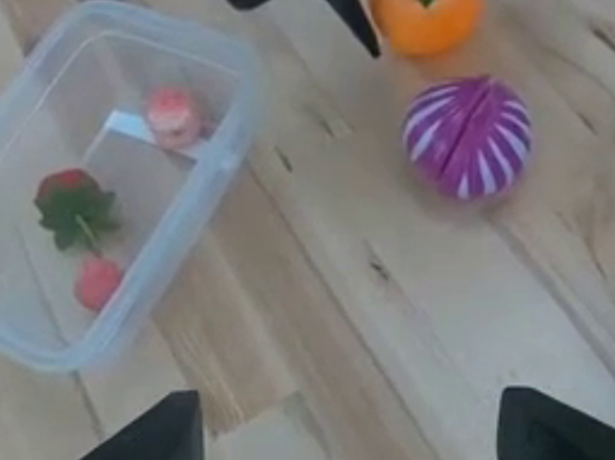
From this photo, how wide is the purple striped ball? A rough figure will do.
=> 5 centimetres
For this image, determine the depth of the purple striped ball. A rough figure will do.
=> 33 centimetres
